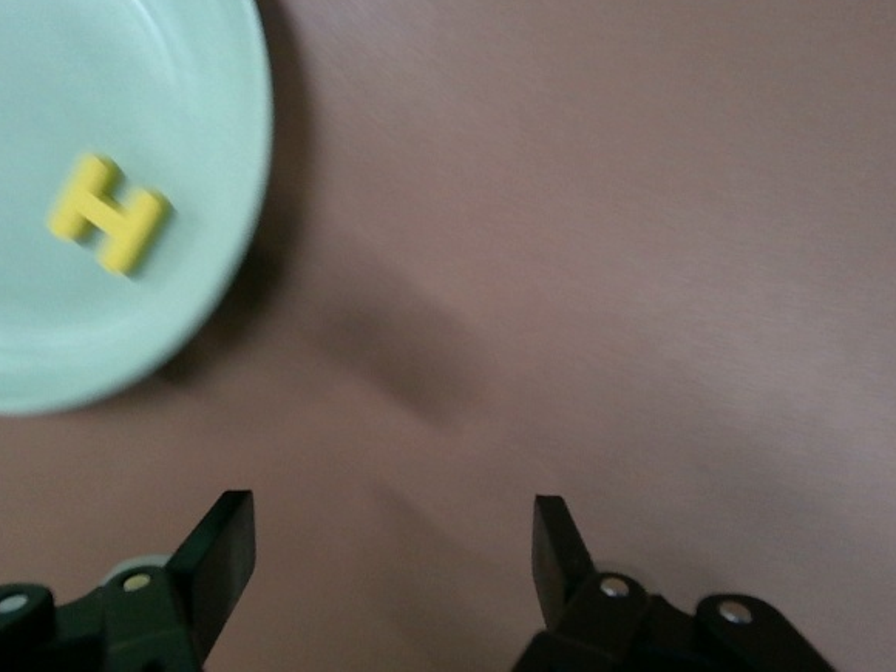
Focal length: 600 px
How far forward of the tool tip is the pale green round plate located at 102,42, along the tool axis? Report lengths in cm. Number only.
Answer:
4.6
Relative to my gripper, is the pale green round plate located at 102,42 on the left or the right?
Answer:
left
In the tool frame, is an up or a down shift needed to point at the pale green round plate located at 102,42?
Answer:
up
